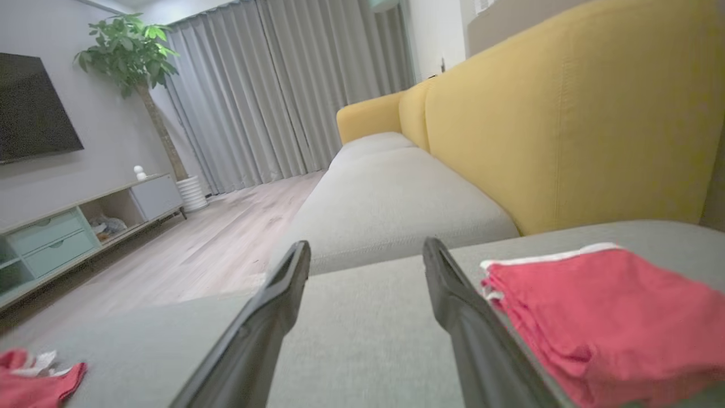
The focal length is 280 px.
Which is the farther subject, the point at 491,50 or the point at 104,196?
the point at 104,196

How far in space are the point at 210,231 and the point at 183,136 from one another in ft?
6.719

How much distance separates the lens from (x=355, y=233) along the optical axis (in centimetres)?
61.0

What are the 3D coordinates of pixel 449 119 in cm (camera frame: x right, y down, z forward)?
(31.4, -39.2, 101.4)

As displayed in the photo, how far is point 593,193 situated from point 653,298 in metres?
0.328

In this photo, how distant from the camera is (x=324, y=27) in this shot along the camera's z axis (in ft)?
10.210

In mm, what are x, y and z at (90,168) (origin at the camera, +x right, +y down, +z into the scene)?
(-2279, -489, 2259)

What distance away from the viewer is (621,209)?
47.0 cm

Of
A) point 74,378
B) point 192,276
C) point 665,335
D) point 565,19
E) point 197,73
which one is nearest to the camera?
point 665,335

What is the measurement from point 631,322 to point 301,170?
375.6 centimetres

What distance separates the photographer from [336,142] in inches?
140.89

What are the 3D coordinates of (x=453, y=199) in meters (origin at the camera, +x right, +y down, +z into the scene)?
(0.212, -0.065, 0.657)

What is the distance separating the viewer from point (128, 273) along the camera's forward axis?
1.795 m

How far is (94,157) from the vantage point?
2322 mm

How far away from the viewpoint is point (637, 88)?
399 millimetres

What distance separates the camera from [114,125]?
2.561m

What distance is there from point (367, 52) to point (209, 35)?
1833 millimetres

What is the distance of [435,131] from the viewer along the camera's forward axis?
127.0 cm

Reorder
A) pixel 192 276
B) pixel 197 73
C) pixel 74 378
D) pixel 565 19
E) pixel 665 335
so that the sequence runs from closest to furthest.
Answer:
pixel 665 335 → pixel 74 378 → pixel 565 19 → pixel 192 276 → pixel 197 73

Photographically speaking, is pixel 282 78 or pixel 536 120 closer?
pixel 536 120

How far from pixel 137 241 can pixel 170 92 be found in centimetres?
199.9

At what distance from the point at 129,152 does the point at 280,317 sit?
351.1 centimetres

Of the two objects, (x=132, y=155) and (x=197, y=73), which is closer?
(x=132, y=155)
